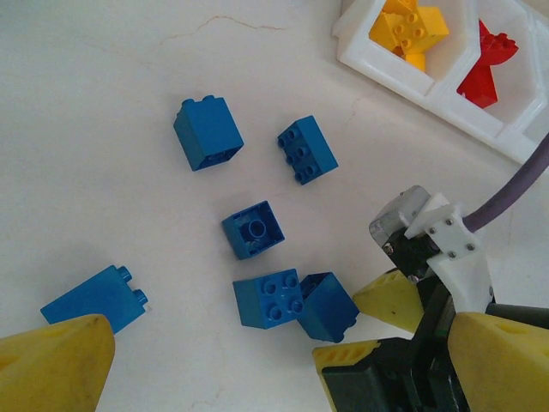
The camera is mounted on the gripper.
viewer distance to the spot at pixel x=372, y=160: 340 mm
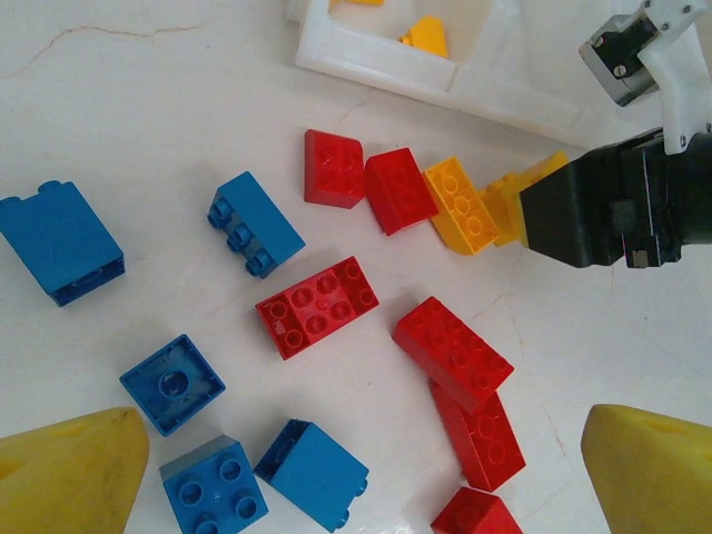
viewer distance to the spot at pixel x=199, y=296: 224 mm
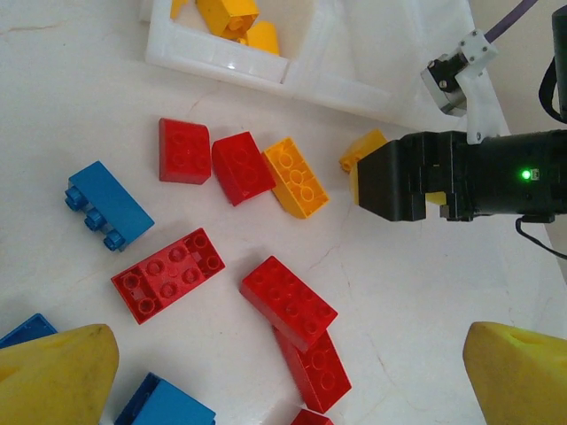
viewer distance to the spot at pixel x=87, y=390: 82 mm
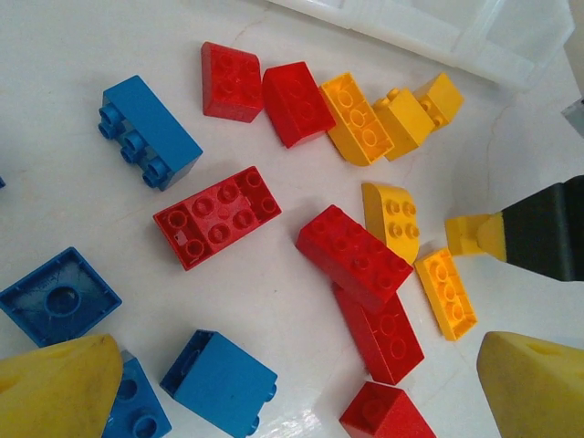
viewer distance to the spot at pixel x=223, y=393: 156 mm
